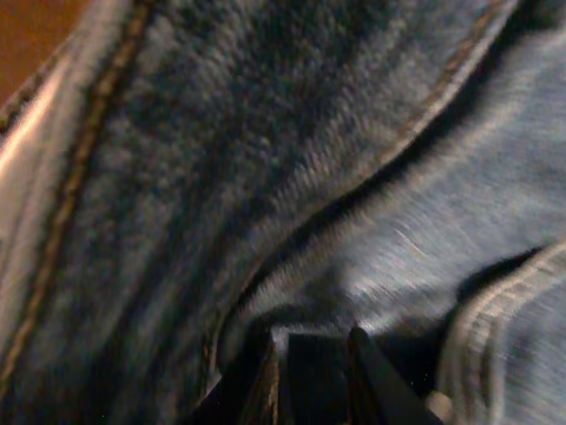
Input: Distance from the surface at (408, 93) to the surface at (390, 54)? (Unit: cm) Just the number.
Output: 1.2
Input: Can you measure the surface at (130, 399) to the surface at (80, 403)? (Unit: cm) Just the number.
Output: 1.3
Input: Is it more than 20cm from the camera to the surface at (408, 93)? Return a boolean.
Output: False
